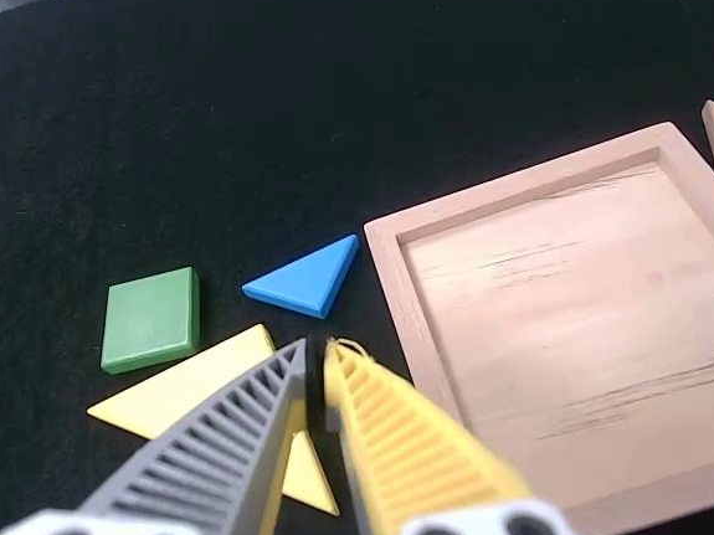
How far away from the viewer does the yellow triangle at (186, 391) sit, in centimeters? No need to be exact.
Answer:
19 centimeters
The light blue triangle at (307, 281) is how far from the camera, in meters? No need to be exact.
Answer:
0.20 meters
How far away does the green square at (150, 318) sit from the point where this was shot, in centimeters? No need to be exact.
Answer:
20 centimeters
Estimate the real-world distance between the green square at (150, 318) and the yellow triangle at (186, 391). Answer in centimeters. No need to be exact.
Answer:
3 centimeters
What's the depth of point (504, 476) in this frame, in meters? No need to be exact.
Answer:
0.09 meters
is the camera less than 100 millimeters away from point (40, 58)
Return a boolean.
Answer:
False
